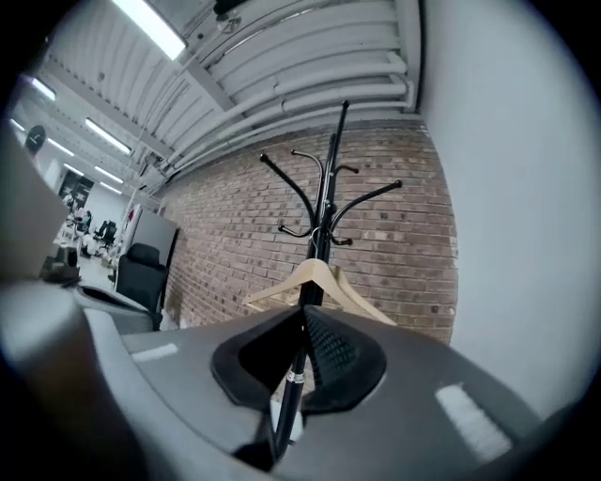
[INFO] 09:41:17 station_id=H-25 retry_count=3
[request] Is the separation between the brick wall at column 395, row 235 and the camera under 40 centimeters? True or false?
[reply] False.
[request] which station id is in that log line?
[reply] H-25
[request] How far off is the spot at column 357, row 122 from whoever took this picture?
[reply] 95.3 centimeters.
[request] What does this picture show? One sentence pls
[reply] A wide-angle gripper view of a black coat stand holding wooden hangers by a brick wall in an office.
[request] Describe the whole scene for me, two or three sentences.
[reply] A black coat stand with curved hooks and light wooden hangers stands in front of a brick wall, with a plain white wall to the right. Grey and black gripper parts fill the bottom of the fisheye view. On the left, an office area with black chairs runs back under strip lights and white ceiling pipes.
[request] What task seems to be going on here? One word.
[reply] Hanging
